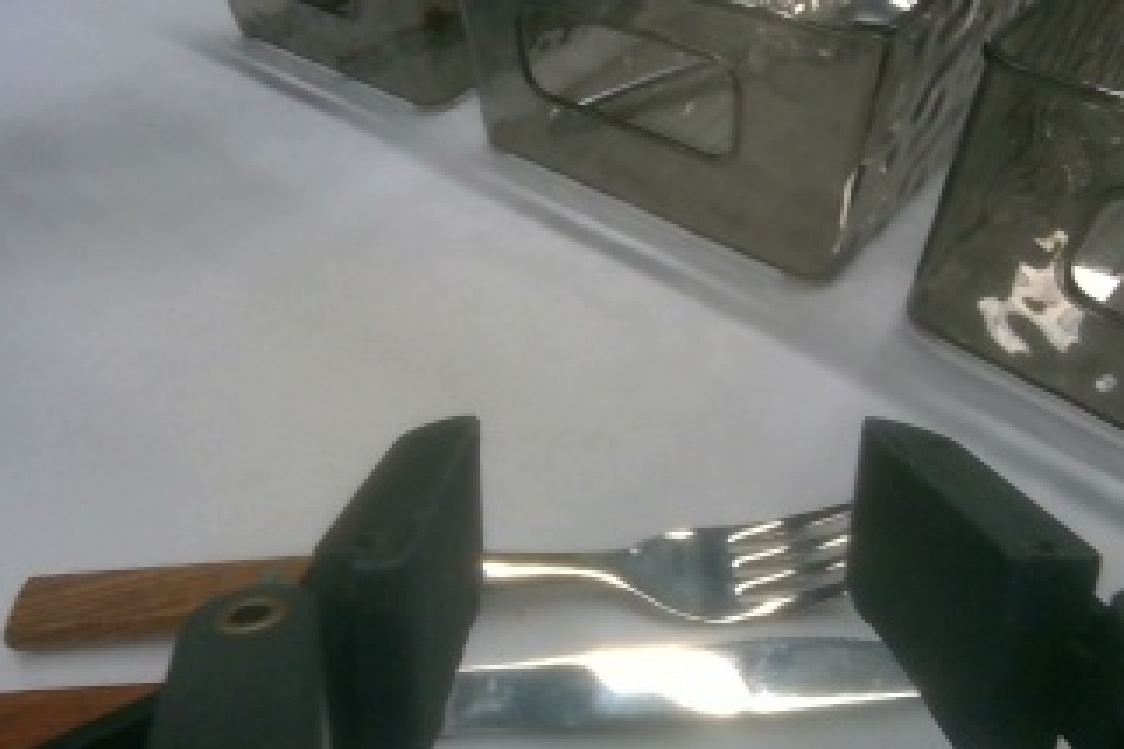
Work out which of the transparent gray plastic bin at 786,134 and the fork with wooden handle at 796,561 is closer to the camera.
fork with wooden handle
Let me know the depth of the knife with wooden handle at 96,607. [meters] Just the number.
0.168
